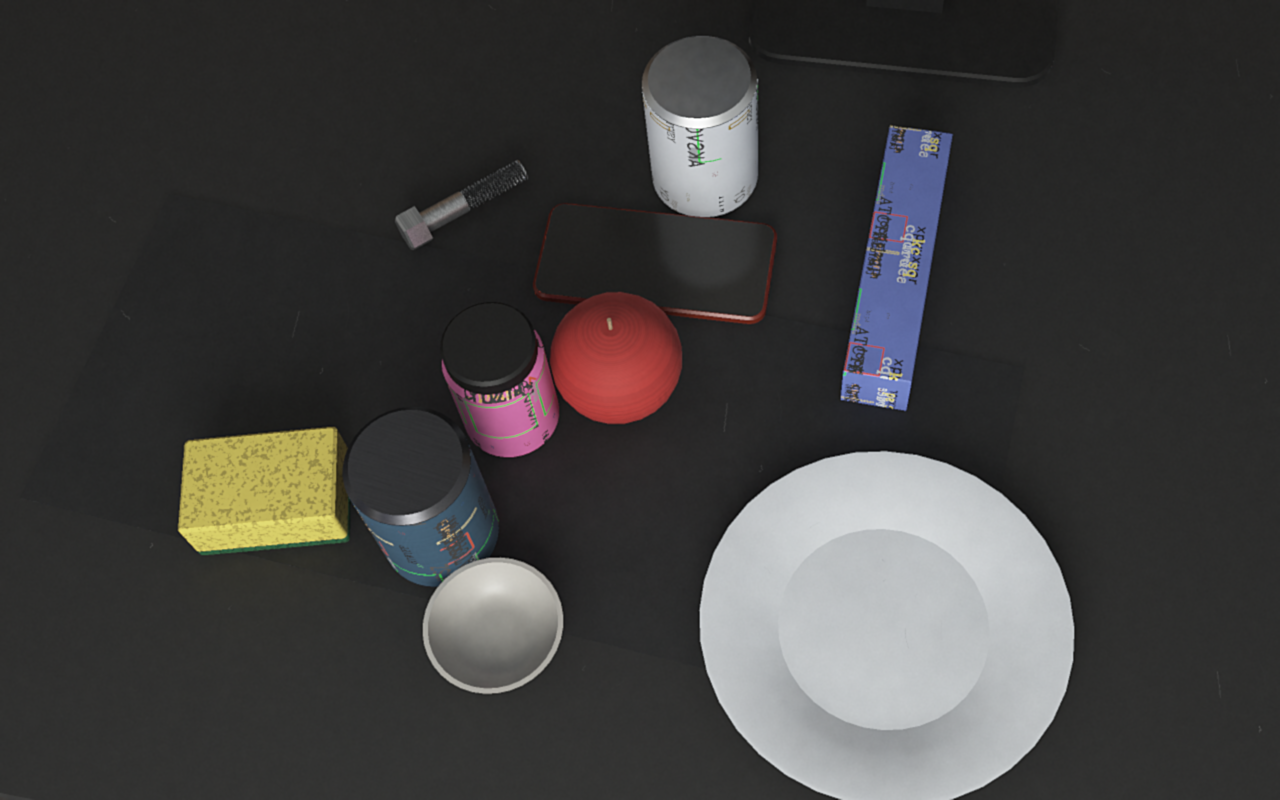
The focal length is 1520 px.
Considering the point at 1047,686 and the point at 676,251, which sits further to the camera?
the point at 676,251

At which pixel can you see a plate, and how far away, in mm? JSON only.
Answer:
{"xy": [886, 628], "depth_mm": 906}

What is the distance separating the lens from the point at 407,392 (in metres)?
1.007

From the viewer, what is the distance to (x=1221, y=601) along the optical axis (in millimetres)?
903

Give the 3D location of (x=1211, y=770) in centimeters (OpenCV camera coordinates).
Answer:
(32.4, 21.0, 86.0)

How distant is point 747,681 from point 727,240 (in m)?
0.309

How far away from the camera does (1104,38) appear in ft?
3.598

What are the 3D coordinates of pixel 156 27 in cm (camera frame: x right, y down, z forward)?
(-37.3, -28.7, 116.9)

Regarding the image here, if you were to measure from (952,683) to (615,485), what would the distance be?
0.241 m

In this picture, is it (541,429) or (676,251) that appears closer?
(541,429)

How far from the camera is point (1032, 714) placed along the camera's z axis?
0.866m

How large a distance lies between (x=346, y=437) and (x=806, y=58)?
0.427 m

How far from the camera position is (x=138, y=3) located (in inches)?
46.51

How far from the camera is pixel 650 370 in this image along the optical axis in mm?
929

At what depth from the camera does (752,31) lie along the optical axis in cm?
111.1

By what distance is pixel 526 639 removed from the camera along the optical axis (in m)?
0.920

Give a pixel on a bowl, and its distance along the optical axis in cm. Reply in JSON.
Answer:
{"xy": [492, 625], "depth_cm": 92.5}

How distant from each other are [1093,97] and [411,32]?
0.504 meters
